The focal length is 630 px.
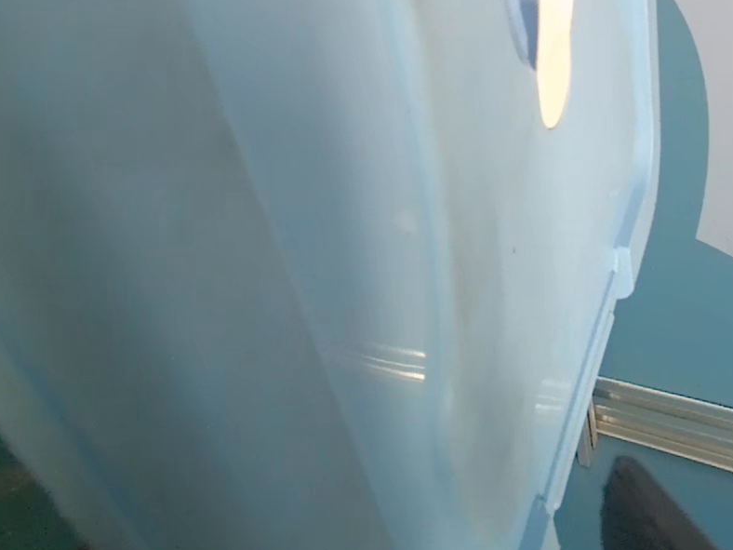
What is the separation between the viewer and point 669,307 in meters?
0.538

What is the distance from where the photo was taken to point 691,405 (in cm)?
57.6

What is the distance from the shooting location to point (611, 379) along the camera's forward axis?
0.615m

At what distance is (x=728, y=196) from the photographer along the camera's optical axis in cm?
45.4

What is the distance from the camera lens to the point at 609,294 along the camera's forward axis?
0.744 ft

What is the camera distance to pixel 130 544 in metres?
0.087

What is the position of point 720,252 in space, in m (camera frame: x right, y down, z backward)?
(0.274, -0.019, -0.485)

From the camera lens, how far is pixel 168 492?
9.8 centimetres

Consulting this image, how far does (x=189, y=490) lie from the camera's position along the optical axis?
3.95 inches

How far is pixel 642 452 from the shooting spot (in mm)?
590
